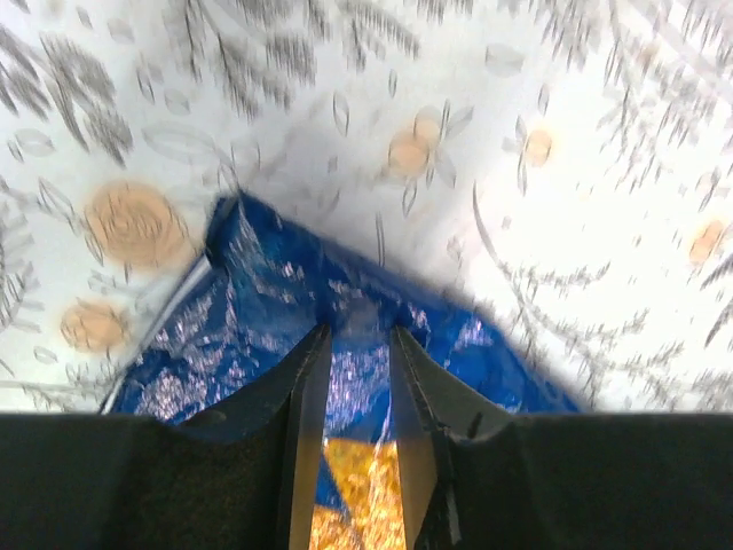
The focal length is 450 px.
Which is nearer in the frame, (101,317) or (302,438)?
(302,438)

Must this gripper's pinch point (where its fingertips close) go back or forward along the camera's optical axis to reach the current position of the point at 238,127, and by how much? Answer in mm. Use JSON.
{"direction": "back", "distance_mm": 18}

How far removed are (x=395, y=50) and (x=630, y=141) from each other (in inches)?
3.26

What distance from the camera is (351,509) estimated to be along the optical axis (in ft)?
0.601

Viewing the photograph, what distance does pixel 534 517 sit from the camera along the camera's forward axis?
1.36 inches

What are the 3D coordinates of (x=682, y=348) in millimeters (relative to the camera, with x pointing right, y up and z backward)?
(127, -28, -180)

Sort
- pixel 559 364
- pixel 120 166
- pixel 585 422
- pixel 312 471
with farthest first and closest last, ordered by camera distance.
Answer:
pixel 559 364 → pixel 120 166 → pixel 312 471 → pixel 585 422

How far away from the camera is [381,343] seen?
0.155m

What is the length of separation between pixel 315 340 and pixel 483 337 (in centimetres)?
6.5

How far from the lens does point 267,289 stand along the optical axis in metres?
0.142

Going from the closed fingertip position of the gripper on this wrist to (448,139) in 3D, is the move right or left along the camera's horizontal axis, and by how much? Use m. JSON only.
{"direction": "right", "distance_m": 0.028}

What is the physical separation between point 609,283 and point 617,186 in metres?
0.036

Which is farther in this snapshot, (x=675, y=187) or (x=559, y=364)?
(x=559, y=364)

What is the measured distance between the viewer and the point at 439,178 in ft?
0.471

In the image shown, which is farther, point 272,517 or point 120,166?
point 120,166

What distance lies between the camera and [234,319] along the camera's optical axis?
0.484 ft

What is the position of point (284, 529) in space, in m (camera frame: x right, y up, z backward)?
(-0.014, -0.041, -0.073)

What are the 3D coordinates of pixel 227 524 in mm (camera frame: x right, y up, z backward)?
(-17, -29, -53)

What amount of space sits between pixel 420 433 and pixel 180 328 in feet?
0.344

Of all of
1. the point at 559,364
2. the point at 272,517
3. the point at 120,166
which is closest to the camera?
the point at 272,517

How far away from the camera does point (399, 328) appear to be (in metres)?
0.144

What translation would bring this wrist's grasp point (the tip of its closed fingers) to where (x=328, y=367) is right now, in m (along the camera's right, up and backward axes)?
(-0.009, -0.009, 0.008)

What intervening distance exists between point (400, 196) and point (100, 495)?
12.4cm

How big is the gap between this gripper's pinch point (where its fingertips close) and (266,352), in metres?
0.032

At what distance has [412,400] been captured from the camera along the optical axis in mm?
87

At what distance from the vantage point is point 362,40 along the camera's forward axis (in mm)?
126

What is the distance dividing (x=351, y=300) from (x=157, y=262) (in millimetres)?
64
